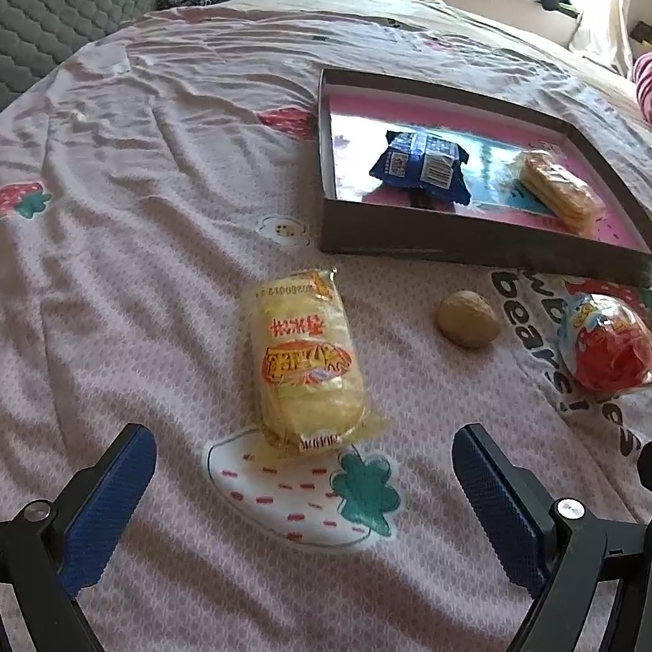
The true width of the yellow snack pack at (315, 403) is 4.2 centimetres.
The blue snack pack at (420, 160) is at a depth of 25.0 centimetres.
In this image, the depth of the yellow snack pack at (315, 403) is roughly 14.4 centimetres.
